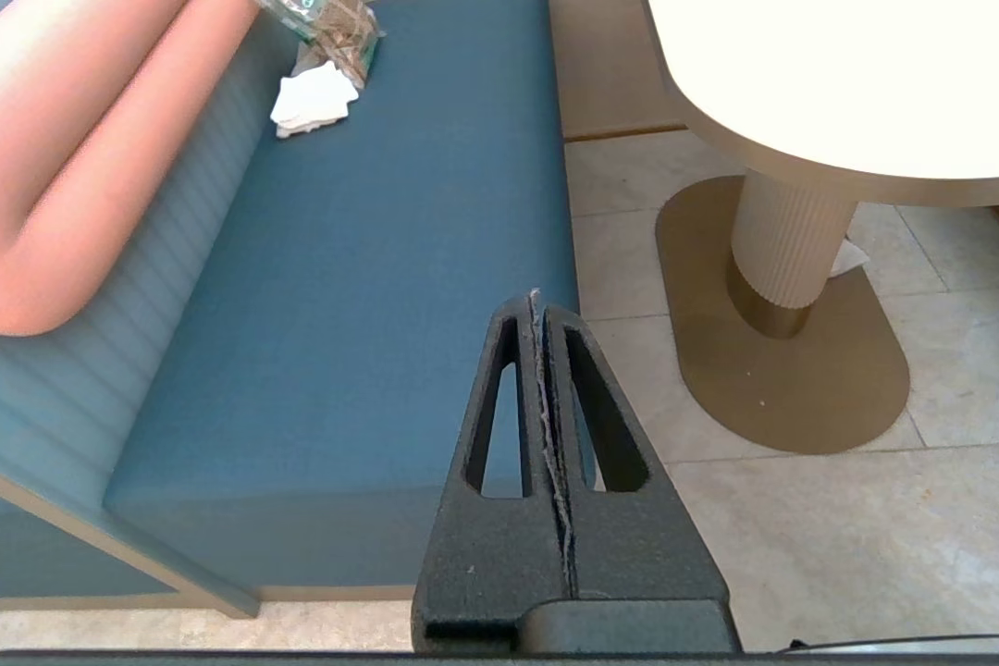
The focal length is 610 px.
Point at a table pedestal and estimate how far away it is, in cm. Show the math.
Location: (792, 357)
Endpoints: (676, 347), (870, 285)
Size in the image = sqrt((870 - 676)^2 + (347 - 285)^2) = 204 px
Physical size: about 44.9 cm
Distance = focal length * physical size / size in the image = 610 * 44.9 / 204 = 134.3 cm
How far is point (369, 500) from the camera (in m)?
0.62
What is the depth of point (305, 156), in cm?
100.4
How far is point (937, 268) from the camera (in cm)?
131.6
